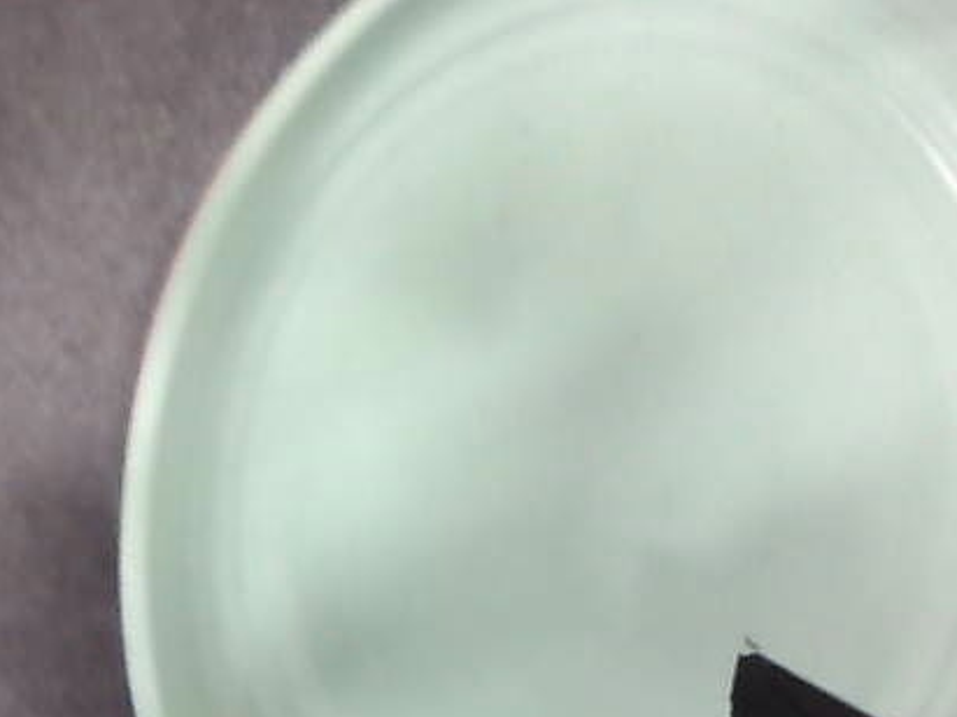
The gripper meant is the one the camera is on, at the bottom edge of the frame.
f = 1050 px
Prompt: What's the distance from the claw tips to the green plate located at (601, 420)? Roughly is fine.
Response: 4 inches.

